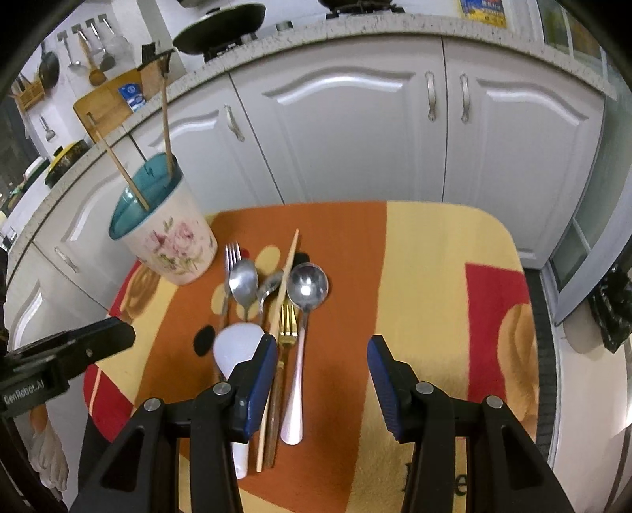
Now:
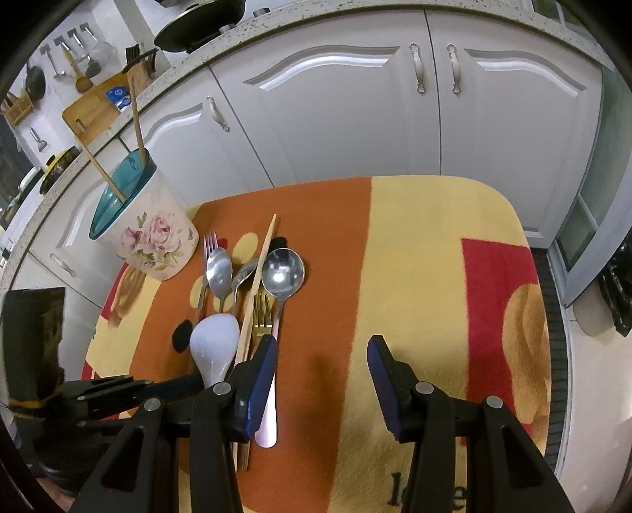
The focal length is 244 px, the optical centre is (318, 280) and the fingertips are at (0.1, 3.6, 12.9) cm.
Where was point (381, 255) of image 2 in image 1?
[396, 275]
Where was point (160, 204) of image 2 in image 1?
[186, 211]
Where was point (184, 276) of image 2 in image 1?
[204, 282]
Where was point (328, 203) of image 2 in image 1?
[347, 223]
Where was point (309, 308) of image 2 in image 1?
[332, 320]
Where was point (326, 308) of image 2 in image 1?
[347, 321]
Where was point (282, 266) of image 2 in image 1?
[308, 280]
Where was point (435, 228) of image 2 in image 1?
[442, 252]
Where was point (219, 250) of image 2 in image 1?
[244, 261]
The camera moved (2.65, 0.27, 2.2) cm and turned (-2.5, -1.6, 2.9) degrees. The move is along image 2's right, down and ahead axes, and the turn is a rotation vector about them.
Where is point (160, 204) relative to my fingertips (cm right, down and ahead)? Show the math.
Same point in image 1: (186, 211)
Lens distortion: too large to triangulate
Depth ≈ 21.6 cm
Right of the camera ≈ -17.2 cm
Down from the camera ≈ -8.3 cm
From the fingertips = (right, down, depth) − fingertips = (-17.2, -8.3, 21.6) − (0.1, 3.6, 12.9) = (-17.3, -11.9, 8.7) cm
Is that point where the fingertips would close? no
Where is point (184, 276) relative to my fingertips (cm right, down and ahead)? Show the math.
Same point in image 1: (204, 282)
Lens distortion: too large to triangulate
Depth ≈ 26.4 cm
Right of the camera ≈ -16.2 cm
Down from the camera ≈ -0.5 cm
From the fingertips = (right, down, depth) − fingertips = (-16.2, -0.5, 26.4) − (0.1, 3.6, 12.9) = (-16.3, -4.1, 13.5) cm
Is that point where the fingertips would close? no
